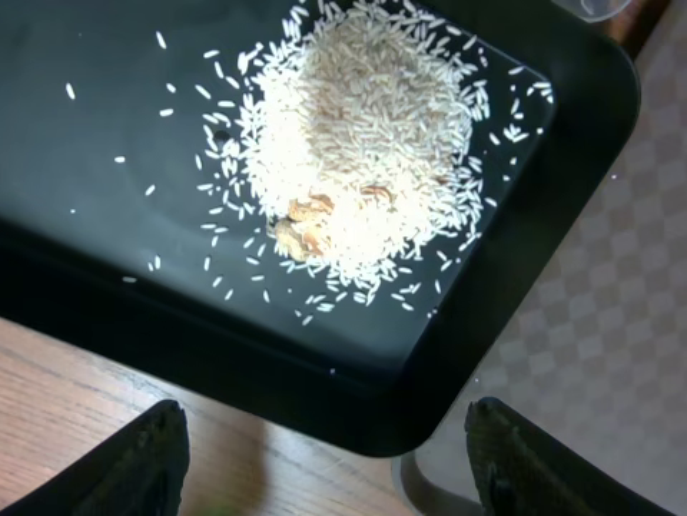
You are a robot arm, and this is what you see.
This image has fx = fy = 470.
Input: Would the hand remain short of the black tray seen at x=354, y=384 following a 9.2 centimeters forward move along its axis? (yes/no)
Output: Yes
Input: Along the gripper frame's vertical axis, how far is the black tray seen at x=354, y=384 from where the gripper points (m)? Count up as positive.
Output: -0.090
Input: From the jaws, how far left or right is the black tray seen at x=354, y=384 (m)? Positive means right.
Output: +0.016
